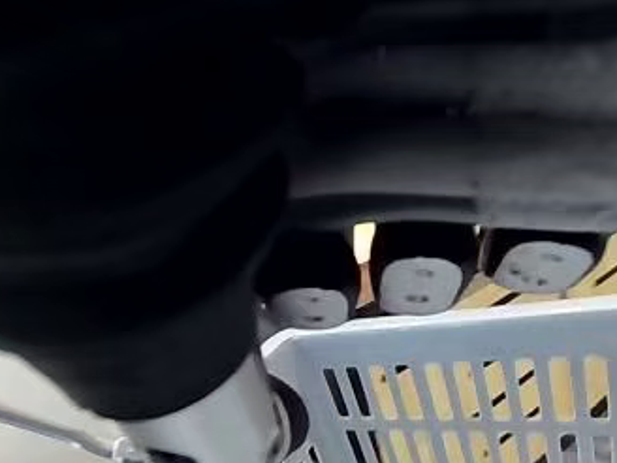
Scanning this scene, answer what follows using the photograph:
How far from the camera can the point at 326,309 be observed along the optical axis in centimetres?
10.1

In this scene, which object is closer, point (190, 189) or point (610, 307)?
point (190, 189)

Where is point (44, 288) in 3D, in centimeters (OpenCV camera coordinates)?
(-2.8, 0.6, 6.1)

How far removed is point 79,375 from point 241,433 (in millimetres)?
30

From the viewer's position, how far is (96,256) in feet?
0.19

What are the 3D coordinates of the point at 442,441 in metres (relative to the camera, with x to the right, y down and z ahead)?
(0.076, 0.117, 0.302)

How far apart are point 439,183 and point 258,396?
4.3 centimetres

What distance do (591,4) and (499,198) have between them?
0.89 inches

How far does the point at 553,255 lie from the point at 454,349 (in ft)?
0.70

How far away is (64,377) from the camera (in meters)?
0.07

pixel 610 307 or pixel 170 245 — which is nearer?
pixel 170 245

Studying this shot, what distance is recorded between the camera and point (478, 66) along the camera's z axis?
7.0 cm

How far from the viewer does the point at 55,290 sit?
6.1cm

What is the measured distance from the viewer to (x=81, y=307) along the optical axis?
0.06m

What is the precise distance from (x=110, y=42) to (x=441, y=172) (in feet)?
0.14

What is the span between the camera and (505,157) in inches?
2.84

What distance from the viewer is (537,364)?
0.27 m

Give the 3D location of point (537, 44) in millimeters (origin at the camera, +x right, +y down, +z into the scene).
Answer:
(25, -20, 66)

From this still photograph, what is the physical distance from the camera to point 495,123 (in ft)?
0.24

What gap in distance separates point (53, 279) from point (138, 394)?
0.02m

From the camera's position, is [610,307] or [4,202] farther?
[610,307]
